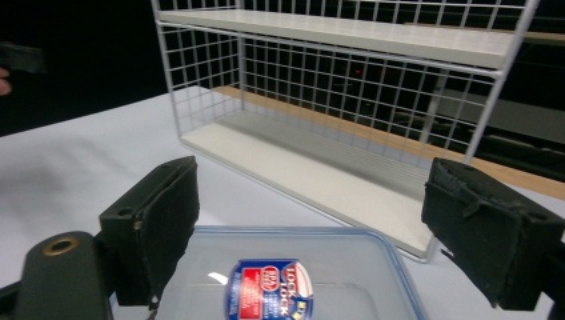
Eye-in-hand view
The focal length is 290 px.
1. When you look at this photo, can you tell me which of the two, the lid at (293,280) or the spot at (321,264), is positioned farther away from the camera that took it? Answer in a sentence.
Of the lid at (293,280) and the spot at (321,264), the one sitting further away is the spot at (321,264).
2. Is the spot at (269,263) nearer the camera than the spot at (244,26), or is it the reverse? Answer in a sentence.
Between the spot at (269,263) and the spot at (244,26), the one that comes first in depth is the spot at (269,263).
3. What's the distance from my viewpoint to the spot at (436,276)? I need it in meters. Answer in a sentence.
The z-distance from the camera to the spot at (436,276) is 0.275 m.
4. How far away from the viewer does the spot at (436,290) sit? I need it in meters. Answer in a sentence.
From the lens, the spot at (436,290) is about 0.262 m away.
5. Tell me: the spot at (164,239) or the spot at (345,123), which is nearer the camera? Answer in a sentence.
Checking the spot at (164,239) against the spot at (345,123), the one with less depth is the spot at (164,239).
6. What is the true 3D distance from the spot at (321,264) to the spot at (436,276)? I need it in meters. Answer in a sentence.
The distance of the spot at (321,264) from the spot at (436,276) is about 0.110 m.
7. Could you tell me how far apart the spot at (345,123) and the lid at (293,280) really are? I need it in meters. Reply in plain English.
Straight-line distance, the spot at (345,123) to the lid at (293,280): 0.426 m.
